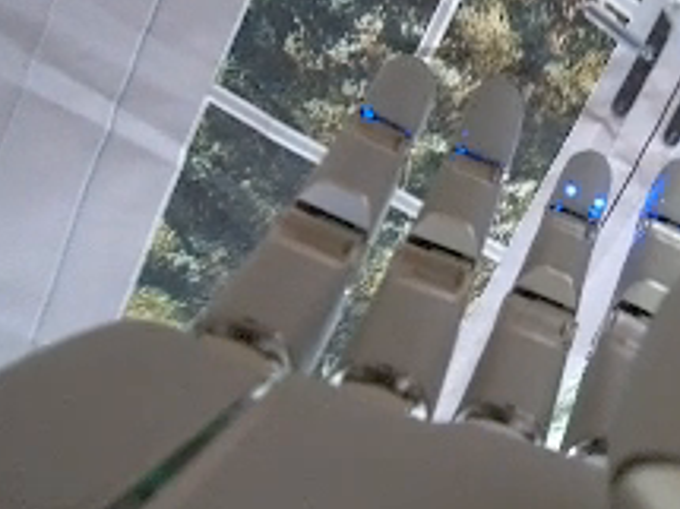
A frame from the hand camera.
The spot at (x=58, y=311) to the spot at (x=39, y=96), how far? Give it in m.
Straight line: 0.152 meters.

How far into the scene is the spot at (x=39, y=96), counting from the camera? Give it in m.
Roughly 0.585 meters.

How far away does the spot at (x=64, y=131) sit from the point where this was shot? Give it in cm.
Looks like 58.9 centimeters.

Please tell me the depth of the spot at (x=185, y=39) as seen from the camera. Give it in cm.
Roughly 54.8 centimeters from the viewpoint.

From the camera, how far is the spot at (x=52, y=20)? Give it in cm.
Approximately 56.5 centimeters.

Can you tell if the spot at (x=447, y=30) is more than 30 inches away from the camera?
No.

